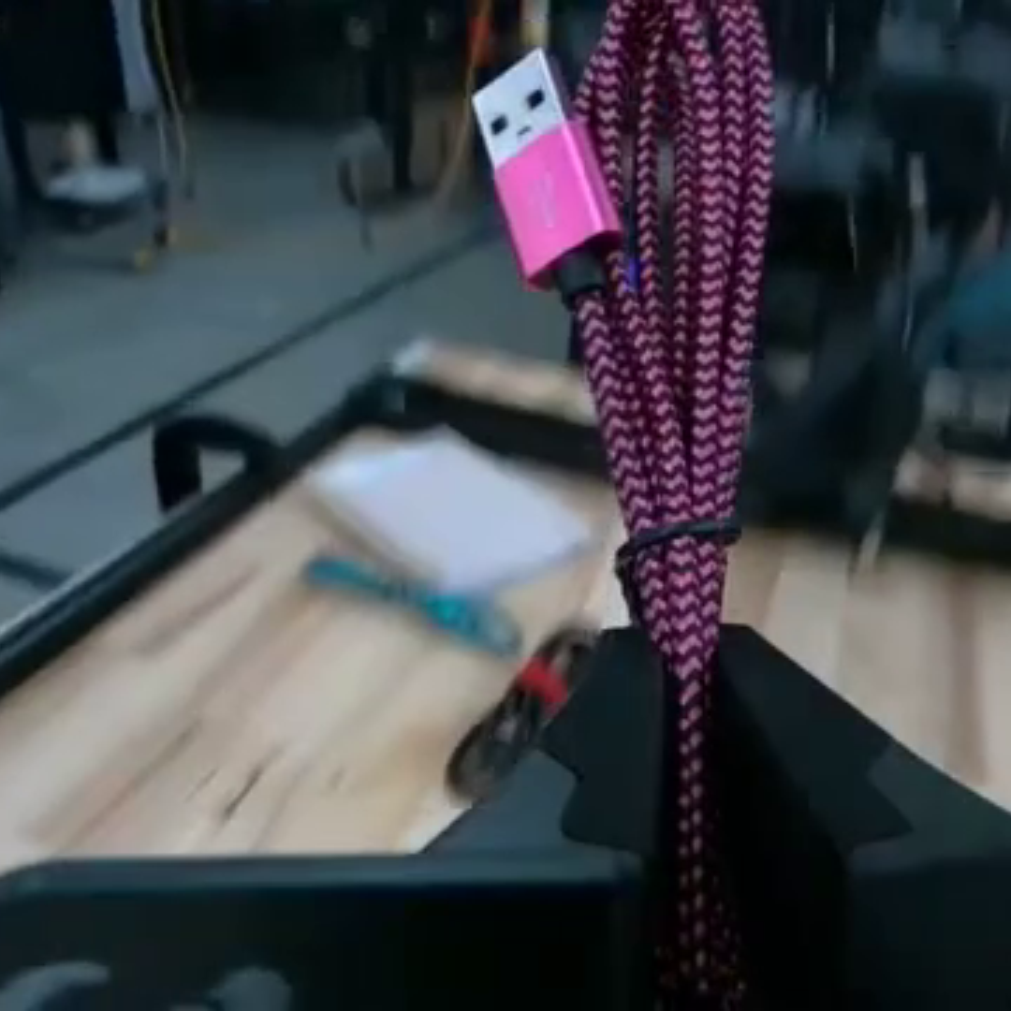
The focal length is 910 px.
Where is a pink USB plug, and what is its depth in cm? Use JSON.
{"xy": [543, 175], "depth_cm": 10.7}
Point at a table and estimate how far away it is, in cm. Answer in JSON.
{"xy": [950, 661], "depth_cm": 56.6}
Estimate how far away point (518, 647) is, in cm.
53.8
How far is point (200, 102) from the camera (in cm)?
525.1
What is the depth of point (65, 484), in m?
2.176
